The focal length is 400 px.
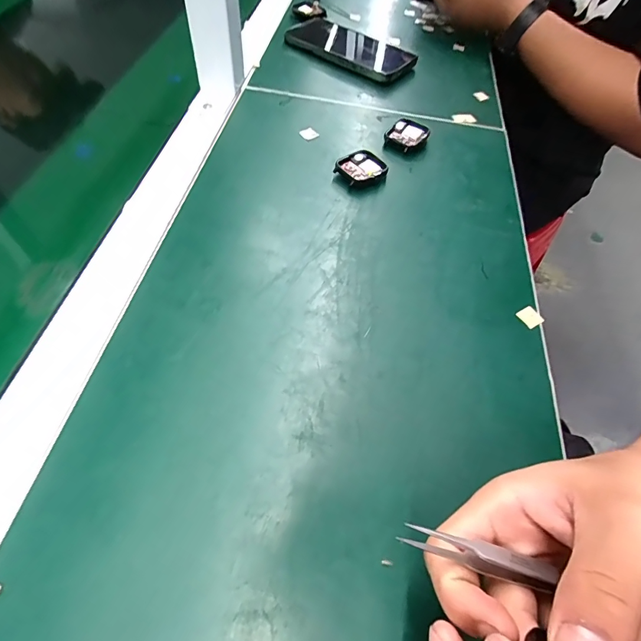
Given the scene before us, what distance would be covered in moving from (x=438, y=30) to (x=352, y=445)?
0.625m

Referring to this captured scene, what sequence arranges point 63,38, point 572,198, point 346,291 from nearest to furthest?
1. point 346,291
2. point 572,198
3. point 63,38

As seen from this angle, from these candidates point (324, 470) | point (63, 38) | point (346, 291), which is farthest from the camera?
point (63, 38)

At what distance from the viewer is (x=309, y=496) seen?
22.0cm

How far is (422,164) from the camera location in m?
0.396

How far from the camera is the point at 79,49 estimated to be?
1.078m

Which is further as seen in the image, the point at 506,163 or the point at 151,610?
the point at 506,163

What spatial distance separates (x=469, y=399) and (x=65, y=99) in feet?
4.194

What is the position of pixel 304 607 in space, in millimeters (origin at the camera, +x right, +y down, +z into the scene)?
(-8, 140, 194)

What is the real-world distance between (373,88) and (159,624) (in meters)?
0.527

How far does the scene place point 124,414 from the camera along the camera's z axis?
9.16 inches

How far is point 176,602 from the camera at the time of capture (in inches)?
7.44

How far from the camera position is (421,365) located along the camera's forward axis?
0.269m

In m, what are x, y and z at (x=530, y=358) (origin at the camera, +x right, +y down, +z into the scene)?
(0.149, 0.027, 0.281)

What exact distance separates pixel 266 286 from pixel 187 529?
164mm

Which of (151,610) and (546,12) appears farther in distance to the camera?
(546,12)

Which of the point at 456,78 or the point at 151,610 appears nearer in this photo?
the point at 151,610

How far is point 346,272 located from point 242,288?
8.1 cm

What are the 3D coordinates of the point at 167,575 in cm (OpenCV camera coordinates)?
(-7.5, 12.4, 19.3)

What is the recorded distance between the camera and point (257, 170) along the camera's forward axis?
369 mm

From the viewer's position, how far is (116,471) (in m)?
0.214

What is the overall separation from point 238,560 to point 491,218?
337 millimetres

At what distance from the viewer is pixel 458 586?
0.510 ft
